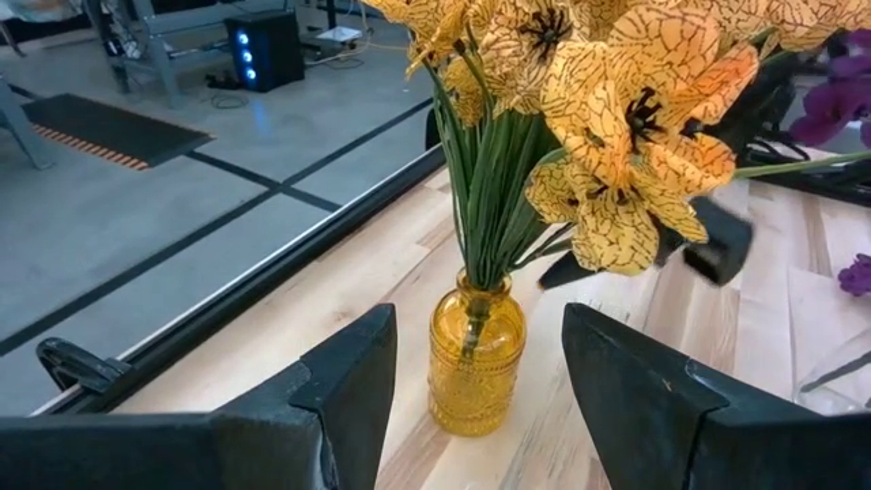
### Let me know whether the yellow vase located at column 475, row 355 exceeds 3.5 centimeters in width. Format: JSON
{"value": true}

